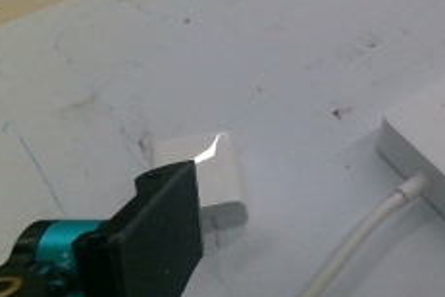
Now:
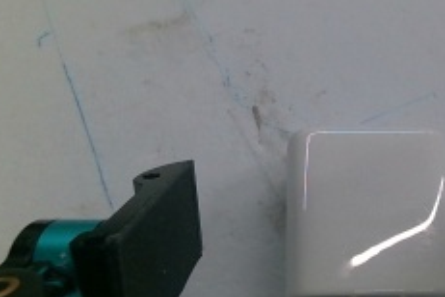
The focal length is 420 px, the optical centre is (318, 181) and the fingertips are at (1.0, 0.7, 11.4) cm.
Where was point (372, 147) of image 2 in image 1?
[192, 146]
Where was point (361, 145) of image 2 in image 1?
[186, 146]
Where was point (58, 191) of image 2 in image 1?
[30, 210]
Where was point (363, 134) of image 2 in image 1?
[187, 140]
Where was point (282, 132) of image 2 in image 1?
[157, 151]
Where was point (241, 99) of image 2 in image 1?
[132, 138]
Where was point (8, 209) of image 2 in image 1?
[1, 230]
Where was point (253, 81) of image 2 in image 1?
[138, 127]
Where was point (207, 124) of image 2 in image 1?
[112, 155]
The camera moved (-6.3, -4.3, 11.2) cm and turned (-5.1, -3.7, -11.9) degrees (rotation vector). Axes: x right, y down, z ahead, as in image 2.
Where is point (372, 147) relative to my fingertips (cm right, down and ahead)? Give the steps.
Same point in image 1: (192, 146)
Lens distortion: small
With the camera's turn undone = (192, 146) rotated by (5.1, 3.7, 11.9) degrees = (233, 87)
Shift in x = 233 - 372 = -139 px
Pixels from centre = 233 - 318 = -85 px
Depth = (focal length · move right - pixels from centre · move ahead) / shift = (420 · (-6.3) - (-85) · 11.2) / (-139) = (-2646 - (-952)) / (-139) = -1694 / (-139) = 12.2 cm
Right of the camera = (x - centre x) · depth / focal length = (372 - 318) · 12.2 / 420 = 1.6 cm
Down from the camera = (y - centre y) · depth / focal length = (147 - 181) · 12.2 / 420 = -1.0 cm
From the fingertips = (right, down, depth) - fingertips = (1.6, -1.0, 12.2) - (1.0, 0.7, 11.4) = (0.6, -1.7, 0.8) cm
Between the fingers? maybe
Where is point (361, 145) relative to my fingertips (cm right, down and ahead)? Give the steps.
Same point in image 1: (186, 146)
Lens distortion: small
With the camera's turn undone = (186, 146) rotated by (5.1, 3.7, 11.9) degrees = (227, 85)
Shift in x = 227 - 361 = -134 px
Pixels from centre = 227 - 318 = -91 px
Depth = (focal length · move right - pixels from centre · move ahead) / shift = (420 · (-6.3) - (-91) · 11.2) / (-134) = (-2646 - (-1019.2)) / (-134) = -1626.8 / (-134) = 12.1 cm
Right of the camera = (x - centre x) · depth / focal length = (361 - 318) · 12.1 / 420 = 1.2 cm
Down from the camera = (y - centre y) · depth / focal length = (145 - 181) · 12.1 / 420 = -1.0 cm
From the fingertips = (right, down, depth) - fingertips = (1.2, -1.0, 12.1) - (1.0, 0.7, 11.4) = (0.2, -1.7, 0.7) cm
Between the fingers? maybe
